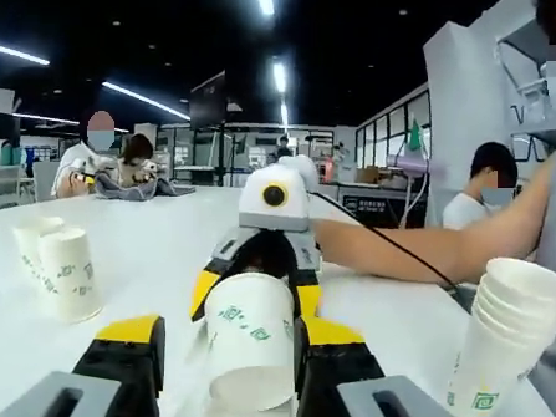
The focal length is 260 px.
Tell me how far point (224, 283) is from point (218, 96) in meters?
1.686

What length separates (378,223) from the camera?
296.4 centimetres

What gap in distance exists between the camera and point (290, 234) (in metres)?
0.286

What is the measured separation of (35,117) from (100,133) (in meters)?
5.395

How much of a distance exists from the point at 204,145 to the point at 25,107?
4.600 meters

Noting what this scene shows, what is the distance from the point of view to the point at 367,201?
2964mm

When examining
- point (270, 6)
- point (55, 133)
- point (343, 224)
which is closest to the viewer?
point (343, 224)

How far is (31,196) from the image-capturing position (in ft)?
6.151

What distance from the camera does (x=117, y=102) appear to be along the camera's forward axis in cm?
467.7

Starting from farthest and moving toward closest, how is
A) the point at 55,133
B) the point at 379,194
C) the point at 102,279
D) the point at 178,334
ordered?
the point at 55,133 → the point at 379,194 → the point at 102,279 → the point at 178,334

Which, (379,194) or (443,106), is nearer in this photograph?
(443,106)

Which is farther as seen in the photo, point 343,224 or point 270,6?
point 270,6

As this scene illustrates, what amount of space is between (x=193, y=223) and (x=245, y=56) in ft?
12.179

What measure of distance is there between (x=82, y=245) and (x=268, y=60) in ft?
13.713

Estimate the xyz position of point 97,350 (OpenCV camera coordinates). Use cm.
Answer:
(-5.9, 5.0, 6.5)

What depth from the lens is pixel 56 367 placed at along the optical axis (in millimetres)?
113

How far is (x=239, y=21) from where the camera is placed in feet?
8.402

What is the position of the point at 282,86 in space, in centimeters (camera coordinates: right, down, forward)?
(15.9, -239.3, 482.9)

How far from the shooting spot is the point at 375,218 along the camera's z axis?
116.78 inches

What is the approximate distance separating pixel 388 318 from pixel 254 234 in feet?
0.584

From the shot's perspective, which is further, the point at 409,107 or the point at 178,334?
the point at 409,107

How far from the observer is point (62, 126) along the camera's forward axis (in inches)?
166.49

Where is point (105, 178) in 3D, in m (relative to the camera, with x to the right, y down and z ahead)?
(-0.724, -0.125, 0.936)
